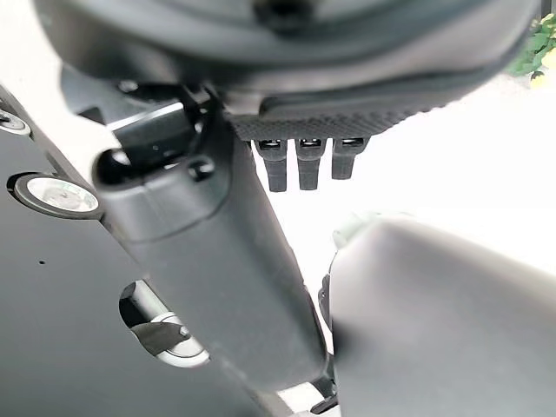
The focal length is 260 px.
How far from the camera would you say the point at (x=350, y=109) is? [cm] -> Estimated at 6.3 centimeters.
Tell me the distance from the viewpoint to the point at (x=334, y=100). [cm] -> It's roughly 5.9 centimeters from the lens.
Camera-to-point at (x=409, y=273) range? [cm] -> Estimated at 9.7 centimeters.
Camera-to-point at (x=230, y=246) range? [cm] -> It's about 6.4 centimeters away.
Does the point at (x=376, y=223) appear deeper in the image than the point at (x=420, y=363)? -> yes
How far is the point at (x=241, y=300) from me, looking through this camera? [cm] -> I'd estimate 7.0 centimeters.
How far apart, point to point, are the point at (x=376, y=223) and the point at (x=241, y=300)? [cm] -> About 8.6 centimeters apart.
